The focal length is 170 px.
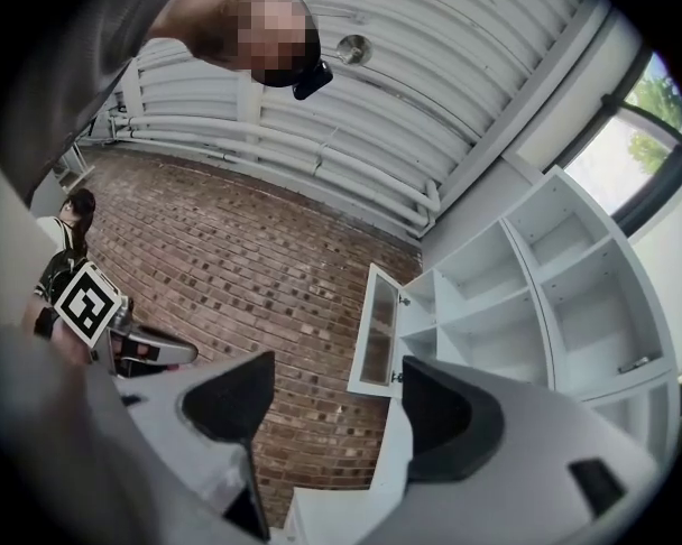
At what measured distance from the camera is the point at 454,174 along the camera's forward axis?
115.7 cm

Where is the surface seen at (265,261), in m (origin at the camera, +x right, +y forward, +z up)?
(-0.451, 0.964, 0.064)

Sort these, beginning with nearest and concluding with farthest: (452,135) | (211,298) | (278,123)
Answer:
(211,298)
(452,135)
(278,123)

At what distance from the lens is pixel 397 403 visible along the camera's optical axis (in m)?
0.69

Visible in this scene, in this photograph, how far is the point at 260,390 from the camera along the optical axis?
0.07 m

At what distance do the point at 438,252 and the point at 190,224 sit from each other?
1.86 metres

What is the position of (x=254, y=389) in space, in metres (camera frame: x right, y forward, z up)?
(-0.040, 0.063, -0.053)

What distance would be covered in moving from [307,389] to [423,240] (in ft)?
5.15

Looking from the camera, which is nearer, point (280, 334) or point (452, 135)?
point (280, 334)

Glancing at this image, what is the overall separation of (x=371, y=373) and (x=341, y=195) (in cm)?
121.3

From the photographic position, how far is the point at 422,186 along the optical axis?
54.47 inches

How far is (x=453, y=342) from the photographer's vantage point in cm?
62.3

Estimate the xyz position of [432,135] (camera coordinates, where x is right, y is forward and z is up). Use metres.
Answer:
(0.710, 1.021, 1.080)

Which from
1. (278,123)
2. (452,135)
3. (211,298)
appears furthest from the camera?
(278,123)

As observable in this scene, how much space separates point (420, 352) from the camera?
85.8 cm

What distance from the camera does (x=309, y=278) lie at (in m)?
1.01

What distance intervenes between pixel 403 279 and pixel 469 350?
71.8 cm

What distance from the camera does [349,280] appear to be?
1.10 m

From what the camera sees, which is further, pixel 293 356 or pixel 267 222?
pixel 267 222

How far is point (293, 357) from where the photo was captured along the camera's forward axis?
779mm

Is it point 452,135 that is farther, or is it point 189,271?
point 452,135

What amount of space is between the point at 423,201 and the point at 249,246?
122.7 cm

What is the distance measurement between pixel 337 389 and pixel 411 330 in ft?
1.72
